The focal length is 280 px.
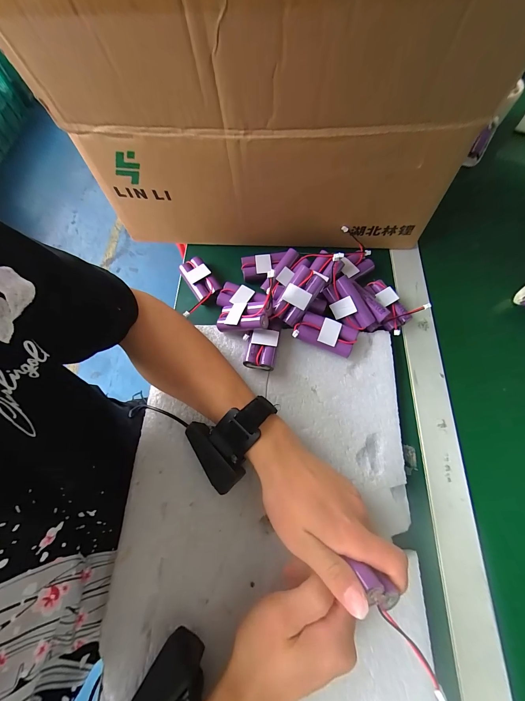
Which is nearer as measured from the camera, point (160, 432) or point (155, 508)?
point (155, 508)

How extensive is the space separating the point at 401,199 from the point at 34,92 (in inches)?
14.55

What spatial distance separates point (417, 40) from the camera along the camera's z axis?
0.194 m

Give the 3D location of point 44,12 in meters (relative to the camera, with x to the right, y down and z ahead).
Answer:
(-0.149, -0.231, 0.190)

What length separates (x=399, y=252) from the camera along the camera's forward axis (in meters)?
0.404

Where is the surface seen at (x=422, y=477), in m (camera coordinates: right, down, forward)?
(0.167, 0.133, 0.291)

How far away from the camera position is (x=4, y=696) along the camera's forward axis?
6.39 inches

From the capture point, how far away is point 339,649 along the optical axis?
179mm

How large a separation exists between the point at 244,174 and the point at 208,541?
0.379 m

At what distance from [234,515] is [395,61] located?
1.328ft

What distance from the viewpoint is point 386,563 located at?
19.5cm

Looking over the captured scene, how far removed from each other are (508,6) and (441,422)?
33.2 centimetres

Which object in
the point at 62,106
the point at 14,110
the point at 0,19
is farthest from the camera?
the point at 14,110

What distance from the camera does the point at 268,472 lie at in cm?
22.9

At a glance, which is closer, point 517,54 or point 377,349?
point 517,54

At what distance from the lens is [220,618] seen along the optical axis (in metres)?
0.243

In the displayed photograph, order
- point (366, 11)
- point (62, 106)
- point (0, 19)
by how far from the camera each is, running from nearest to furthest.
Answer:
1. point (366, 11)
2. point (0, 19)
3. point (62, 106)

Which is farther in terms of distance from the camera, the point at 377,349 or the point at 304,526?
the point at 377,349

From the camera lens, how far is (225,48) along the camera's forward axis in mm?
184

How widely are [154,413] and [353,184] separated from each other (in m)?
0.344

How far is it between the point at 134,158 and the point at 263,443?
1.027 feet

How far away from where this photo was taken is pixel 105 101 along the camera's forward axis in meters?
0.243

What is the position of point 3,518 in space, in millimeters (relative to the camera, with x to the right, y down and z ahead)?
(-172, 111, 185)
